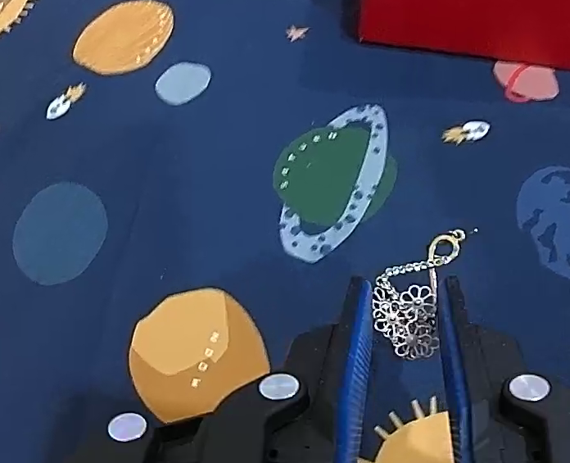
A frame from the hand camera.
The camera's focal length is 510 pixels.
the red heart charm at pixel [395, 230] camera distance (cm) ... Red heart charm not visible
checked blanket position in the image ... No checked blanket visible
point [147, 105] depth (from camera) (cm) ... 20.7
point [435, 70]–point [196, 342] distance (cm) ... 15.8
